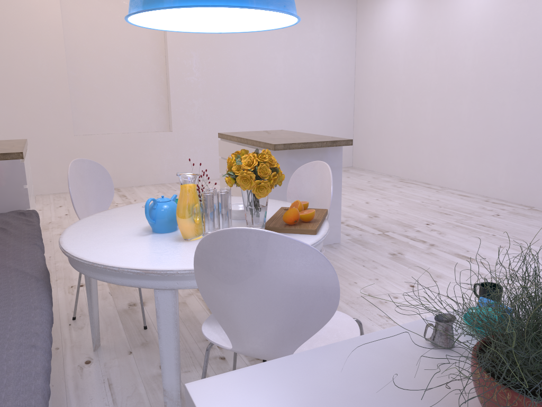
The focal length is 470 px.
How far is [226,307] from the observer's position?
133 cm

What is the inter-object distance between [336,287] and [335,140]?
7.60ft

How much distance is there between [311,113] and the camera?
284 inches

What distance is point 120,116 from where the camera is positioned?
6143 mm

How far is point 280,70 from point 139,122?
2153 millimetres

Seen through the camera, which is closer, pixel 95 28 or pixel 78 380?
pixel 78 380

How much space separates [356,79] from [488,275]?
4.93 metres

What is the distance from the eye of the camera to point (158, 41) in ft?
20.2

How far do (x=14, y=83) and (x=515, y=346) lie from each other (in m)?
5.99

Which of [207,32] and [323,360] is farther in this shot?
[207,32]

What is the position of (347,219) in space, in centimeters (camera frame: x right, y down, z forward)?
(74, 15, 451)

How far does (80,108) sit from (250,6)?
5213 millimetres

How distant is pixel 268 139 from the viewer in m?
3.56

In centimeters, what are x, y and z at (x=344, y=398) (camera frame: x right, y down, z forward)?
(14, 37, 89)

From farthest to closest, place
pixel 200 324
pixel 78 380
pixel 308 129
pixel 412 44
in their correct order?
1. pixel 308 129
2. pixel 412 44
3. pixel 200 324
4. pixel 78 380

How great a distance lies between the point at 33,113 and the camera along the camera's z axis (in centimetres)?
558

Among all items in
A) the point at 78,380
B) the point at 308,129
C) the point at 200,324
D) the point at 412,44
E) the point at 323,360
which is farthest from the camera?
the point at 308,129

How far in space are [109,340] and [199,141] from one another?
176 inches

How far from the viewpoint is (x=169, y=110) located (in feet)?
20.9

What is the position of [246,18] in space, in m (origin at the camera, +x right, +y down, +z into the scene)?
(-0.09, -0.70, 1.77)

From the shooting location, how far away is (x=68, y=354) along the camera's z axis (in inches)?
86.7

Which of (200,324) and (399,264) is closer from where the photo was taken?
(200,324)

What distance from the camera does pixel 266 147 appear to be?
11.0ft
